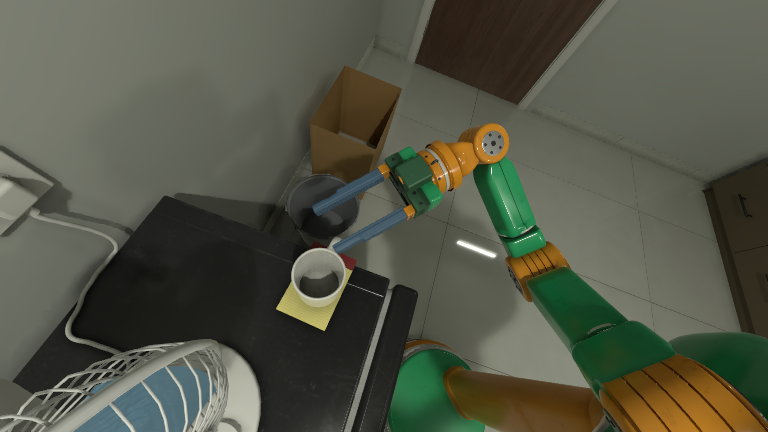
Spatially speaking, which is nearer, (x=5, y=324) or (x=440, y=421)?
(x=5, y=324)

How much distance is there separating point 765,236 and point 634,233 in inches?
25.59

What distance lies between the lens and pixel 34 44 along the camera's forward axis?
0.305 m

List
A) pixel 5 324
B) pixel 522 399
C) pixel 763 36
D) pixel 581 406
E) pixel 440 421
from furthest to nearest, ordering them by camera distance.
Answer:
1. pixel 763 36
2. pixel 440 421
3. pixel 522 399
4. pixel 581 406
5. pixel 5 324

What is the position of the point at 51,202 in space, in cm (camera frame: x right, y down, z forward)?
(-44.5, -1.8, 37.9)

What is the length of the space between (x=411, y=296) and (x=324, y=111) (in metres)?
0.925

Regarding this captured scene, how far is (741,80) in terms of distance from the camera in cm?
149.7

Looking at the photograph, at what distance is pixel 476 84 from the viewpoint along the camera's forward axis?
77.31 inches

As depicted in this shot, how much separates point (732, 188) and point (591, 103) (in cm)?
107.8

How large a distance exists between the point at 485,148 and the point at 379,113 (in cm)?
113.1

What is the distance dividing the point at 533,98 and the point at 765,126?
1268 millimetres

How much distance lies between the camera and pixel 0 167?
309 millimetres

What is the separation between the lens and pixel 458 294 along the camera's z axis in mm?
1341

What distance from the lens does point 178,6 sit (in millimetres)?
450

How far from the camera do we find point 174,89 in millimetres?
502

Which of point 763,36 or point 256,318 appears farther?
point 763,36

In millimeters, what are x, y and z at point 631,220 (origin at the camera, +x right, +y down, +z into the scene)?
(1549, 28, 1769)

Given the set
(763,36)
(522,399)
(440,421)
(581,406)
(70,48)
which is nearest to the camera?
(70,48)

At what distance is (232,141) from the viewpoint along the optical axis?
736mm

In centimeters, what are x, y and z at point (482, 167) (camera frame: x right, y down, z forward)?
(13.4, -6.6, 38.5)

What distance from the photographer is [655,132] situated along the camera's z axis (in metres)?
1.867

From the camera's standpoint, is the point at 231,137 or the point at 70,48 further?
the point at 231,137

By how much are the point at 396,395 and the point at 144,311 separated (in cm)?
78.7
